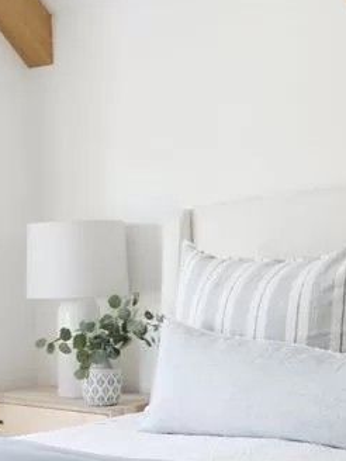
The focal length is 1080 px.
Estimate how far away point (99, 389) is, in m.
3.744
